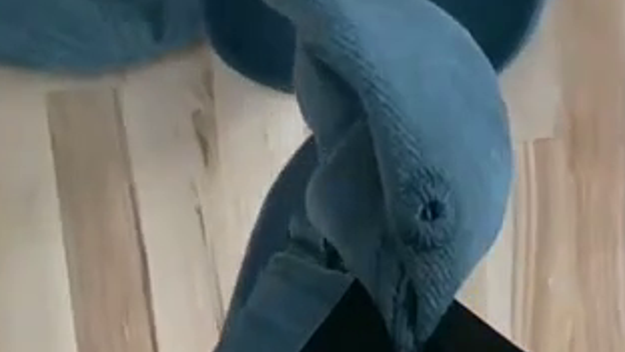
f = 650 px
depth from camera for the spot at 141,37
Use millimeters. 324 millimeters
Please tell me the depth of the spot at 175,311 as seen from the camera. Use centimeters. 35.2 centimeters
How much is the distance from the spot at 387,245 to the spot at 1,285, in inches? 12.7 inches
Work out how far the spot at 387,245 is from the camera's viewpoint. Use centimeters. 9.1 centimeters
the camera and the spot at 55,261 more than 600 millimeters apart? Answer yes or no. No
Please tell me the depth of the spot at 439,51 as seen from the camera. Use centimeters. 10.3 centimeters
